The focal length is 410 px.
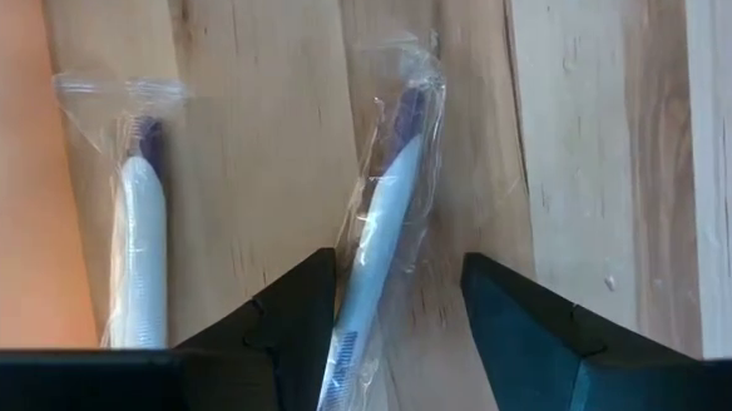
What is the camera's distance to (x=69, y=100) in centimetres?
10.3

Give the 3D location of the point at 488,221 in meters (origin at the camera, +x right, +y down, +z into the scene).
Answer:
(0.032, 0.004, 0.105)

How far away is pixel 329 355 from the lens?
9.8 cm

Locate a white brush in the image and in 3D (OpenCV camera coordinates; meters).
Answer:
(380,233), at (0.003, 0.007, 0.095)

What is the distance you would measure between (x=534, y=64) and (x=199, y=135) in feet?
0.281

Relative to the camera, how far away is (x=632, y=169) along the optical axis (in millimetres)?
105

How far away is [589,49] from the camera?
102 millimetres

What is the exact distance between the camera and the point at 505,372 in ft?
0.267

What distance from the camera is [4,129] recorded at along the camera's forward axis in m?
0.100

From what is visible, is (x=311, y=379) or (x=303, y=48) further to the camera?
(x=303, y=48)

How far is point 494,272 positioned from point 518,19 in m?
0.063

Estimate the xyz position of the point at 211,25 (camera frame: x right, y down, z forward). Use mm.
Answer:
(-38, -45, 100)

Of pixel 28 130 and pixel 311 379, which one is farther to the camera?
pixel 28 130

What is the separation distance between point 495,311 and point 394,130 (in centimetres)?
4.6

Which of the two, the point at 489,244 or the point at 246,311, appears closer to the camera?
the point at 246,311

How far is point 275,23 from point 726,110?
11.7 cm

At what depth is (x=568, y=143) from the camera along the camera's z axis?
0.104 meters

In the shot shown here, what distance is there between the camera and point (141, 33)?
10.0cm
